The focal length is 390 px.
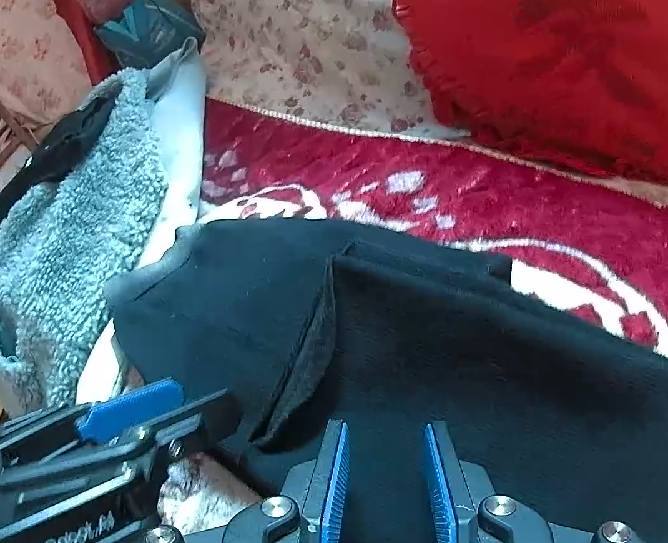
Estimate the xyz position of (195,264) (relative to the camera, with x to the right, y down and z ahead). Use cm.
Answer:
(-11.3, -0.9, 30.0)

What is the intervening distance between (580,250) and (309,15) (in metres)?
0.515

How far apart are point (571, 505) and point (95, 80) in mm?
1077

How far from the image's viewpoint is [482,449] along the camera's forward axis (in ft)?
0.373

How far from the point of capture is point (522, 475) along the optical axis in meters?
0.105

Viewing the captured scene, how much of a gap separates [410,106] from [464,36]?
174 mm

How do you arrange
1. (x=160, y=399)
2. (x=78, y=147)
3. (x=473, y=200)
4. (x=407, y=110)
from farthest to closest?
(x=407, y=110), (x=78, y=147), (x=473, y=200), (x=160, y=399)

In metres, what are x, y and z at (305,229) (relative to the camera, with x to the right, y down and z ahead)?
(-0.018, -0.027, 0.244)

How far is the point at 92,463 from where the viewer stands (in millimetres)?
90

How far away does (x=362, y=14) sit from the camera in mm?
436

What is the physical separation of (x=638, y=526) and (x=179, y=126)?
0.542 m

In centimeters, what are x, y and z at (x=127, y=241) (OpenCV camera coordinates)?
(-21.9, -3.9, 36.6)

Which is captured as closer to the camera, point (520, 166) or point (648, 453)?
point (648, 453)

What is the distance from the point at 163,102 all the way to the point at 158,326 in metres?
0.372

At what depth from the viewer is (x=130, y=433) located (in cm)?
10.8

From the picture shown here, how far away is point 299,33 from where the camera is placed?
510 mm

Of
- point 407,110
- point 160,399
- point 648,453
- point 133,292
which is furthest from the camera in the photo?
point 407,110

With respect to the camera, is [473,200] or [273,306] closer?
[273,306]

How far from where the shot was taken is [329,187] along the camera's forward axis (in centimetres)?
33.7

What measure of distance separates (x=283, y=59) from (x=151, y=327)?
1.566 feet

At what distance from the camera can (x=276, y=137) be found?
43.6 centimetres

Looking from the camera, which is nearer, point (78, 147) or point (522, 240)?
point (522, 240)

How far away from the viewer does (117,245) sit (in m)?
0.361
